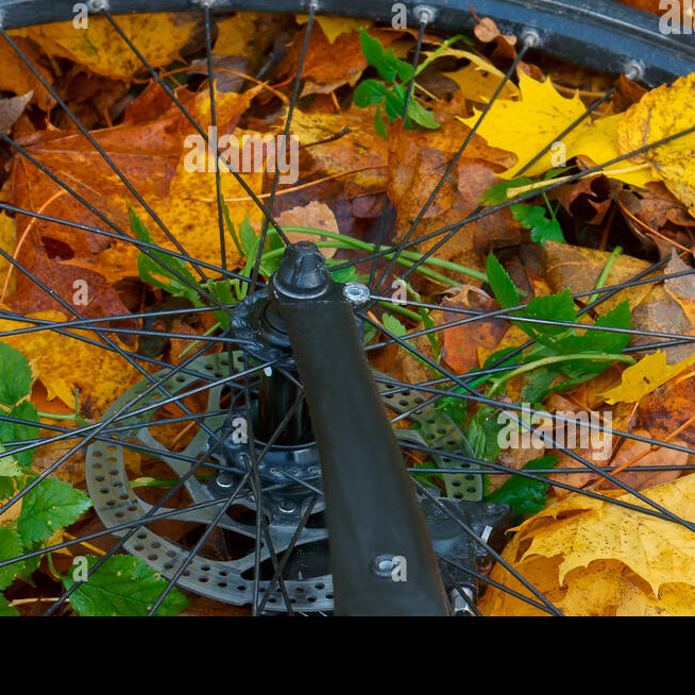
how big is the perforated disc brake lengthwise Answer: 165 mm
Please tell me the depth of the black fork tube as seen from the camera. Answer: 642 mm
